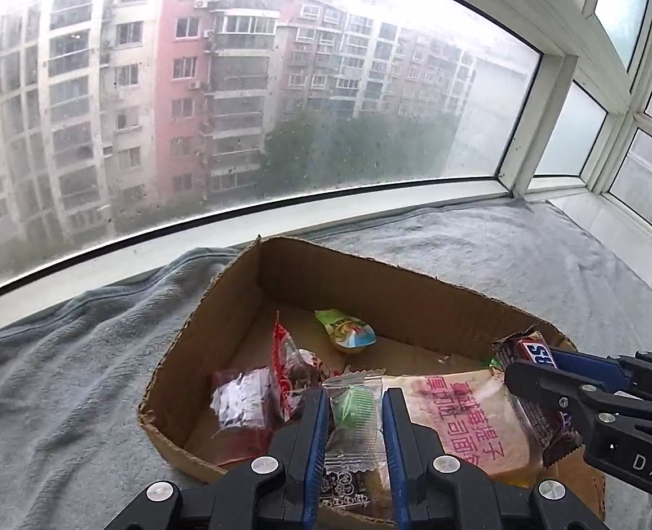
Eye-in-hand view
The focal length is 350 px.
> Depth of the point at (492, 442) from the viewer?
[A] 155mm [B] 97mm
A
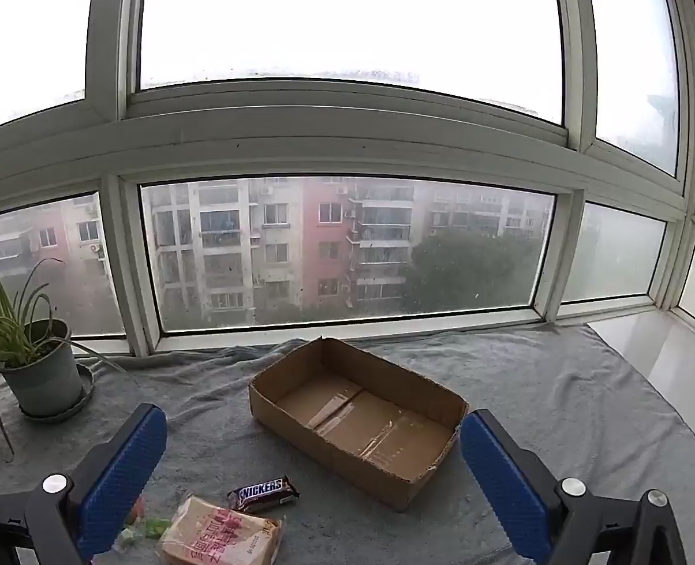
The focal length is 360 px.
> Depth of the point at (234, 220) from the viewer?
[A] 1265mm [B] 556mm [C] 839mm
B
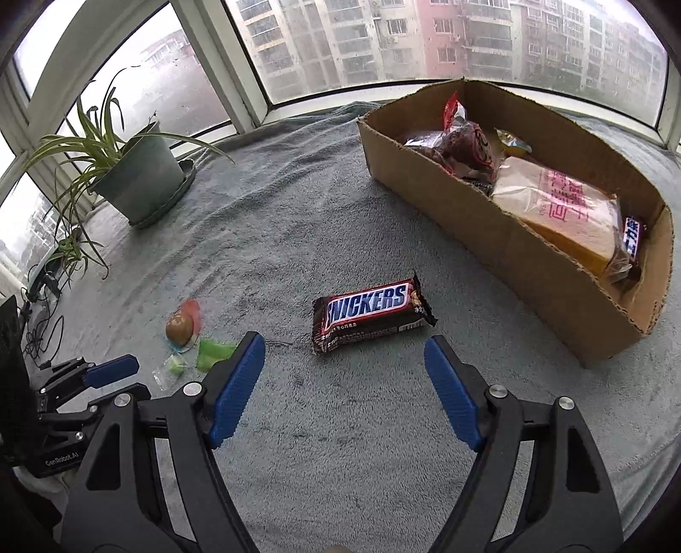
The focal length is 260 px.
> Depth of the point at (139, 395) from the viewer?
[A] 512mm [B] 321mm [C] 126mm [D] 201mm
C
